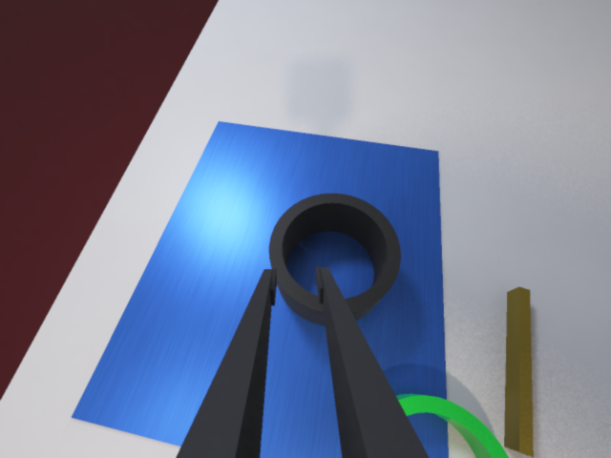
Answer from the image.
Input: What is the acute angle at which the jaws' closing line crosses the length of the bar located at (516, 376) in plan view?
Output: 68°
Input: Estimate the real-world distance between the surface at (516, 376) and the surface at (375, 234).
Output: 5.4 inches
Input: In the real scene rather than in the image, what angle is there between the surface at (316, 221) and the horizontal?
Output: 90°
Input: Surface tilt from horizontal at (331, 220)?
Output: 90°
